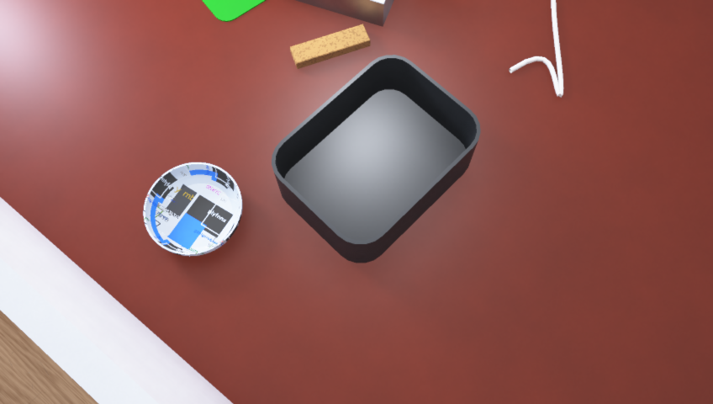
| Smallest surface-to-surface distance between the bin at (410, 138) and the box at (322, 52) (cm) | 6 |
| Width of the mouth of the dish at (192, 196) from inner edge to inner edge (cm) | 10 |
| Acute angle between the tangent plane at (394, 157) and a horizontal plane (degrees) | 0 |
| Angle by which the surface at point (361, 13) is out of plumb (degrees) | 0 |
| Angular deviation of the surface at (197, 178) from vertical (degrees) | 45 |
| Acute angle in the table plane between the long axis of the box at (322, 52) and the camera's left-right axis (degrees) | 20 |
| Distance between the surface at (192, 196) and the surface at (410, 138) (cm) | 26 |
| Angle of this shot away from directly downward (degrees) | 21 |
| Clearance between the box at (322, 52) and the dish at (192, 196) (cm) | 16 |
